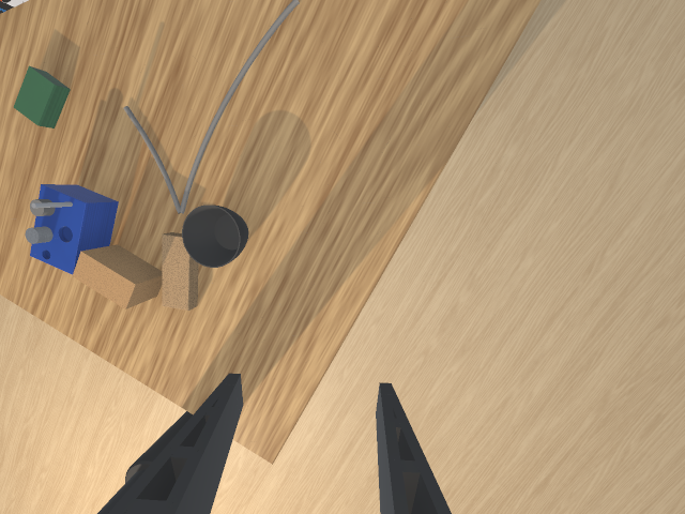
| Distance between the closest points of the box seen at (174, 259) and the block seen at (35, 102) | 0.216 metres |
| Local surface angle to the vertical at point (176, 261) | 90 deg |
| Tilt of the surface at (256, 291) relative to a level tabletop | 0 deg |
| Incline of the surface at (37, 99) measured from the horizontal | 0 deg |
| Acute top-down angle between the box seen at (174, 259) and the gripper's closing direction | 88 deg |
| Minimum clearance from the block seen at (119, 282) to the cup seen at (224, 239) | 0.082 metres |
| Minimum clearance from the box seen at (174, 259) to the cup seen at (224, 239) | 0.016 metres |
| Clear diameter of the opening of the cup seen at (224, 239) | 0.071 metres |
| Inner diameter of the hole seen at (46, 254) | 0.013 metres |
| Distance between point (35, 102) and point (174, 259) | 0.269 metres |
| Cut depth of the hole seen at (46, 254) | 0.008 metres |
